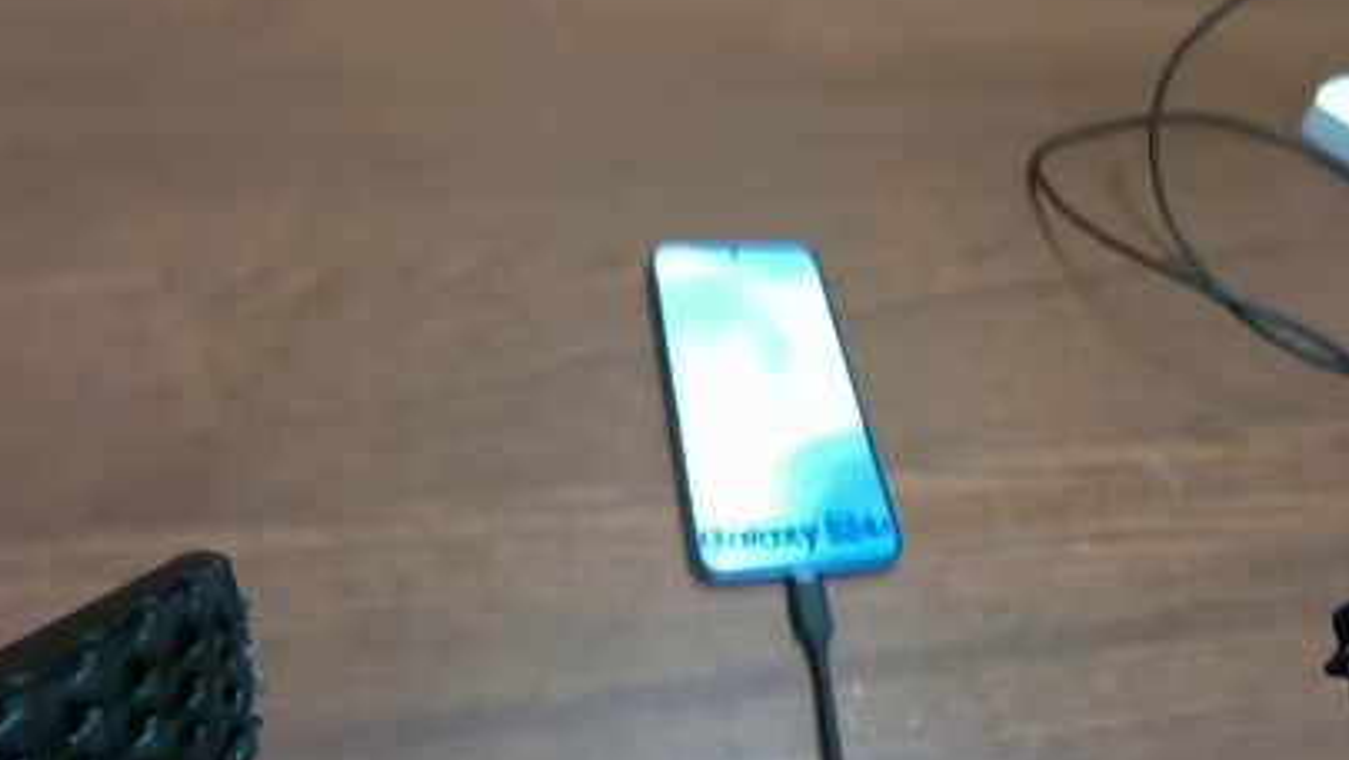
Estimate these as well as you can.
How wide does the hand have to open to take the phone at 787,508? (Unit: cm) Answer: About 7.5 cm
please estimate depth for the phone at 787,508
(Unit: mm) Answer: About 388 mm
